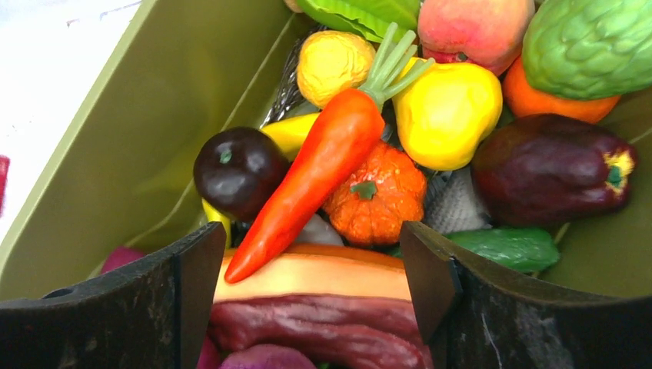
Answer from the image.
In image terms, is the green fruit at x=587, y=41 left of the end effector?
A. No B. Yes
A
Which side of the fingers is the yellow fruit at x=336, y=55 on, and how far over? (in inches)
0.5 inches right
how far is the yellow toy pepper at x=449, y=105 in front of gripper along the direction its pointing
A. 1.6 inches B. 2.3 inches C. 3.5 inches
C
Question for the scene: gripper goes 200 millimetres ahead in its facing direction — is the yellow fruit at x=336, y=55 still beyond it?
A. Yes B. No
B
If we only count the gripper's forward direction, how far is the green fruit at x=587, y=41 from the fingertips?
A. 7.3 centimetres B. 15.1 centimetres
A
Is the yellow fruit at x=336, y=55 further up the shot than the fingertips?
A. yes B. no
A
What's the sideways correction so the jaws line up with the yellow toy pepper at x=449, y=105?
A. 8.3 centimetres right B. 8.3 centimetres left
A
